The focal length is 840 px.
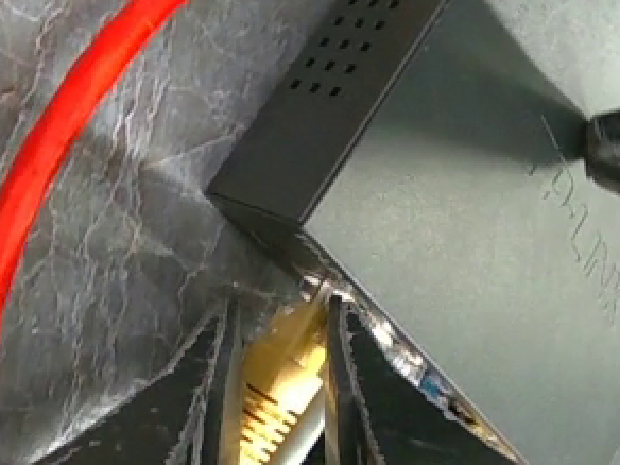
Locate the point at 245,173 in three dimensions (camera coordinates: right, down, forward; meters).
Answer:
(-0.011, -0.010, 0.143)

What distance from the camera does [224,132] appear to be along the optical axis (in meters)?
0.15

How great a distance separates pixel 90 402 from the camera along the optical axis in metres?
0.14

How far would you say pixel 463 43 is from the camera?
14.5 cm

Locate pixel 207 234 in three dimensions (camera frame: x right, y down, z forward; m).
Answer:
(-0.018, 0.000, 0.148)

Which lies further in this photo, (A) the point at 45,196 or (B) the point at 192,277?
(B) the point at 192,277

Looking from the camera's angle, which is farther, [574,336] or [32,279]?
[574,336]

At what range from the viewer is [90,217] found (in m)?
0.13

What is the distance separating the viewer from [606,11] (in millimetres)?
177

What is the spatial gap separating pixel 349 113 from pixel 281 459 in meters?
0.06

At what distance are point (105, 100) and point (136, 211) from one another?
19 millimetres

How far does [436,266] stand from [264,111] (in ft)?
0.14

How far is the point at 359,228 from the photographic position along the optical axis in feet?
0.45

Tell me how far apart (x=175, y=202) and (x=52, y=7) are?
3.9cm

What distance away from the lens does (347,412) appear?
0.10 m

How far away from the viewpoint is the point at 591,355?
0.22m

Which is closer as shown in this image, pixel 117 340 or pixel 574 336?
pixel 117 340
